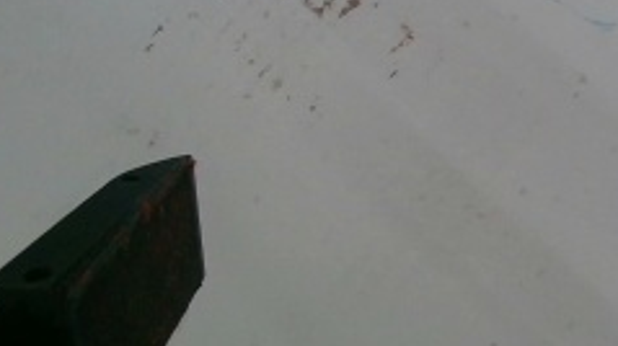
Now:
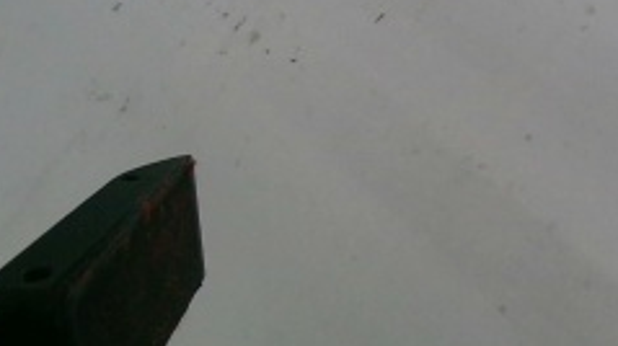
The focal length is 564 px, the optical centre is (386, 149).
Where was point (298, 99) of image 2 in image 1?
[316, 143]
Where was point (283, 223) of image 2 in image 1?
[297, 257]
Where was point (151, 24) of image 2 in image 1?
[181, 65]
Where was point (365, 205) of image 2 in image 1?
[374, 244]
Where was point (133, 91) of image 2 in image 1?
[161, 127]
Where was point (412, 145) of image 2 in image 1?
[419, 192]
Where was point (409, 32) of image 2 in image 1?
[420, 88]
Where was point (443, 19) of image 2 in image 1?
[451, 78]
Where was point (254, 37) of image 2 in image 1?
[277, 84]
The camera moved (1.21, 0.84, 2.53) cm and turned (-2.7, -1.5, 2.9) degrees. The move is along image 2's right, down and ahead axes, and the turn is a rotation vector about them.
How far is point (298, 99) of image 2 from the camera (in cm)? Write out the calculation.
In image 1: (316, 143)
Lens distortion: small
Corrected for the turn = (316, 143) rotated by (2.7, 1.5, -2.9) degrees = (330, 120)
Disparity in x = 330 - 298 = 32 px
Pixels from centre = 330 - 386 = -56 px
Depth = (focal length · move right - pixels from centre · move ahead) / disparity = (564 · 1.21 - (-56) · 2.53) / 32 = (682.44 - (-141.68)) / 32 = 824.12 / 32 = 25.8 cm
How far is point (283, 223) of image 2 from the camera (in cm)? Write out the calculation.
In image 1: (297, 257)
Lens distortion: small
Corrected for the turn = (297, 257) rotated by (2.7, 1.5, -2.9) degrees = (318, 233)
Disparity in x = 318 - 283 = 35 px
Pixels from centre = 318 - 386 = -68 px
Depth = (focal length · move right - pixels from centre · move ahead) / disparity = (564 · 1.21 - (-68) · 2.53) / 35 = (682.44 - (-172.04)) / 35 = 854.48 / 35 = 24.4 cm
